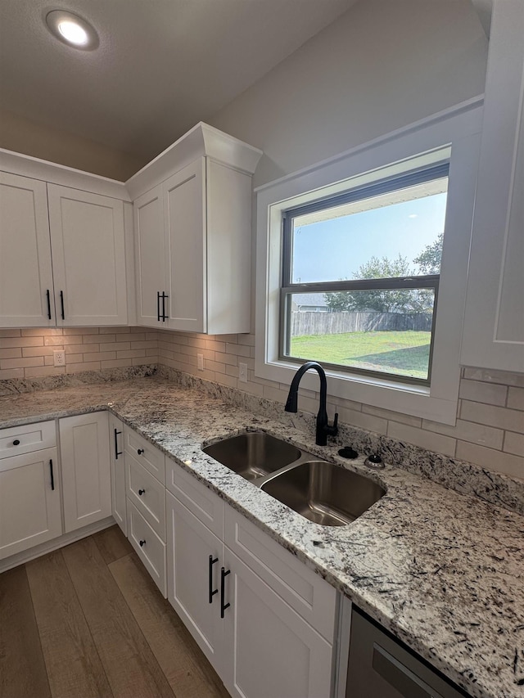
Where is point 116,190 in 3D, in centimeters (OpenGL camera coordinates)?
(-105, 115, -228)

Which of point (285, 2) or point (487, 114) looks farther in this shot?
point (285, 2)

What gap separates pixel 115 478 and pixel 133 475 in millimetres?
362

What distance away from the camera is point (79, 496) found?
6.75 feet

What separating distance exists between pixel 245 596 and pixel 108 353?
7.11 feet

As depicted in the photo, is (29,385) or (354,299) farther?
(29,385)

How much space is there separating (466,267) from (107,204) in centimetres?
229

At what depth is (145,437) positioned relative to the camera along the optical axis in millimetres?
1604

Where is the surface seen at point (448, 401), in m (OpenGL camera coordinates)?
(0.68, -0.19, -1.15)

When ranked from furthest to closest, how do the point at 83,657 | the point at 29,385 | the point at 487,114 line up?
the point at 29,385, the point at 83,657, the point at 487,114

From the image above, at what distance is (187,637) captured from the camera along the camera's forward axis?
151 cm

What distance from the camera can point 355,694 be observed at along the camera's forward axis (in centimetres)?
76

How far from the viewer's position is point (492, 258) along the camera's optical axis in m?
0.77

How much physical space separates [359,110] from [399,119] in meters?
0.20

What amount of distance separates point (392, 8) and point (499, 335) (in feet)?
4.45

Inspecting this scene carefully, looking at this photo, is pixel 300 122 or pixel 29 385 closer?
pixel 300 122

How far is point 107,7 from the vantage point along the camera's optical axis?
1350mm

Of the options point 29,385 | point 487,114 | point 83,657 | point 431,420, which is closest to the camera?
point 487,114

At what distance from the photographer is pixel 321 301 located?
1.71m

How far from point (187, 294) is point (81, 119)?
1.49 m

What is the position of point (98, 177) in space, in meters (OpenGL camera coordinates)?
(-1.11, 1.17, -2.15)

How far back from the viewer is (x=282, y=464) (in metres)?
1.62

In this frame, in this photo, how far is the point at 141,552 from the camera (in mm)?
1822
